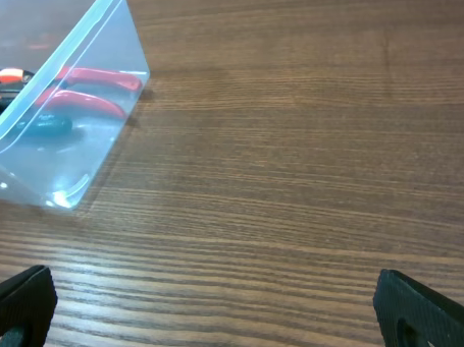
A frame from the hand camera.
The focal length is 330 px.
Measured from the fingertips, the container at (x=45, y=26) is 34.5 centimeters away.
